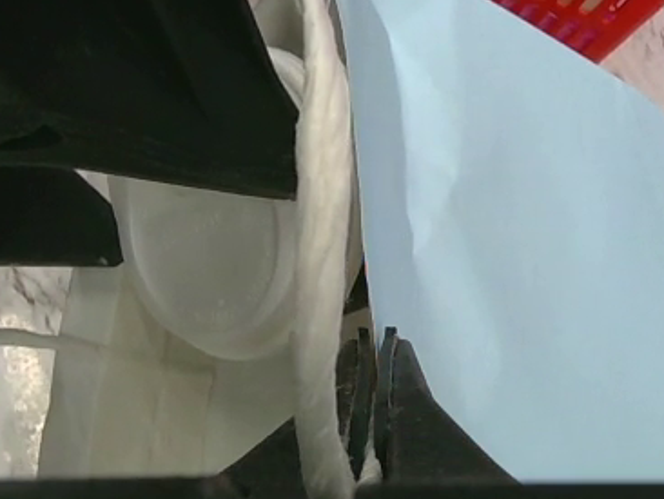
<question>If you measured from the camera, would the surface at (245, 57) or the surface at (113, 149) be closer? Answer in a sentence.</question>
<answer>The surface at (113, 149) sits closer.</answer>
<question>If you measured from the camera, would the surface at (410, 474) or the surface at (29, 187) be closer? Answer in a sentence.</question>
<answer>The surface at (410, 474) sits closer.</answer>
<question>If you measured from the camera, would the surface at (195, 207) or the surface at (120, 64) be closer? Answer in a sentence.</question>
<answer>The surface at (120, 64) sits closer.</answer>
